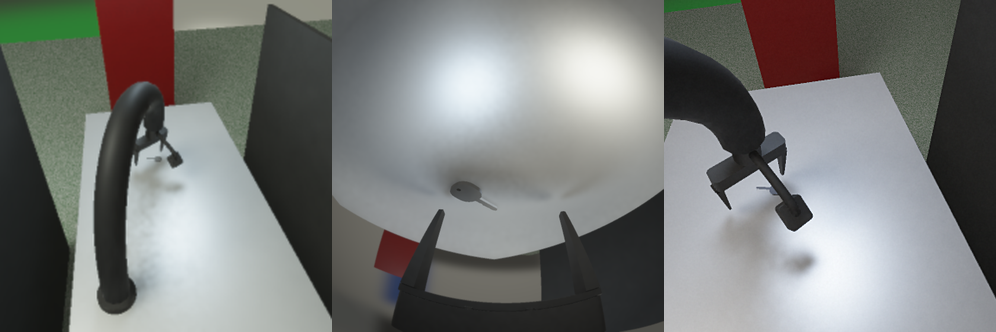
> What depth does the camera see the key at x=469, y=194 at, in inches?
about 5.1 in
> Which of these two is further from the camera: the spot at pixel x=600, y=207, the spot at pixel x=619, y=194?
the spot at pixel x=600, y=207
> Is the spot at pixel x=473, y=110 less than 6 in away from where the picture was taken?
yep
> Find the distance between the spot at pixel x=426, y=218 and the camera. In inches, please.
about 7.7 in
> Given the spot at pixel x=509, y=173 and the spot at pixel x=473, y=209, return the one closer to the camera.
the spot at pixel x=509, y=173
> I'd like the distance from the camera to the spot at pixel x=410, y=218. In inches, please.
about 8.2 in
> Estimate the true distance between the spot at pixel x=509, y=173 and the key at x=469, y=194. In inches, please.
about 1.7 in
